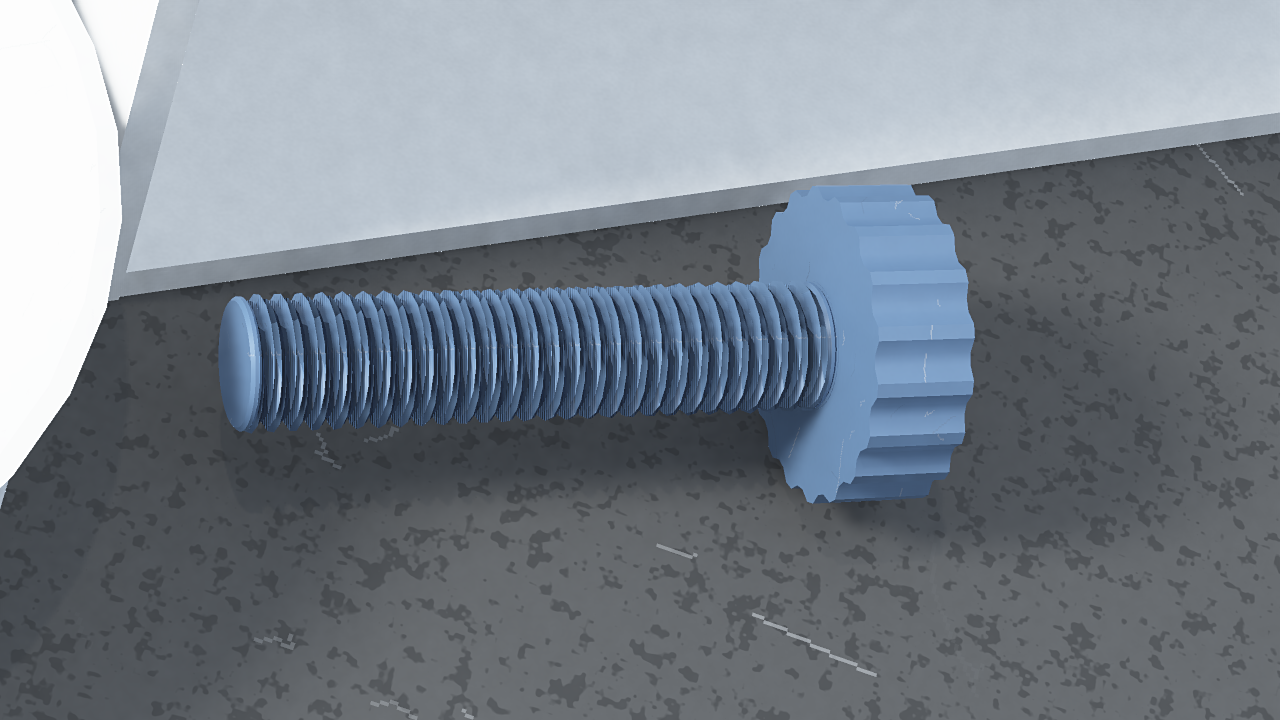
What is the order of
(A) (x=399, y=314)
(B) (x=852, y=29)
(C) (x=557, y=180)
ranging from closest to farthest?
(A) (x=399, y=314) → (C) (x=557, y=180) → (B) (x=852, y=29)

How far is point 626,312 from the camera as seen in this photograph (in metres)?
0.533

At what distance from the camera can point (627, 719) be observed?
0.530m

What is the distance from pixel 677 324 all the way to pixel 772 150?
0.232 feet

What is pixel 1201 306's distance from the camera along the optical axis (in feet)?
2.006

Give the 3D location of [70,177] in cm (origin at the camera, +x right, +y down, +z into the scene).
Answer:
(-8.0, -2.6, 51.3)

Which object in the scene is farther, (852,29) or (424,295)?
(852,29)

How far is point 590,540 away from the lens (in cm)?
54.8

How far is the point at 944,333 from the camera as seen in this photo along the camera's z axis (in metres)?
0.532

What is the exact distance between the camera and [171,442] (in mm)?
537

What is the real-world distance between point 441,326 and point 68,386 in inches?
2.43

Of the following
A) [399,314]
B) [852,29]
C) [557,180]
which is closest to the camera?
[399,314]

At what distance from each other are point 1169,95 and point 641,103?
98 millimetres

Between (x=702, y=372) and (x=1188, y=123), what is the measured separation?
0.432 ft

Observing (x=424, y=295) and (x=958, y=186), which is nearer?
(x=424, y=295)

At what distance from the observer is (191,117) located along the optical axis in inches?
22.31

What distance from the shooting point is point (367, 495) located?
54.1 cm

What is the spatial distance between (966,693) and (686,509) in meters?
0.051

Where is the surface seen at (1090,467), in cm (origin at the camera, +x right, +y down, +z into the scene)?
(7.2, 1.7, 58.3)

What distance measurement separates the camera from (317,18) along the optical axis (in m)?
0.586

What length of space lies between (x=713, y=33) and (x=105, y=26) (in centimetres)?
12.7

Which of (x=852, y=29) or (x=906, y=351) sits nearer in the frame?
(x=906, y=351)

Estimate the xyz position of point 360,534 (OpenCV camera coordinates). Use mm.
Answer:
(-41, 26, 537)
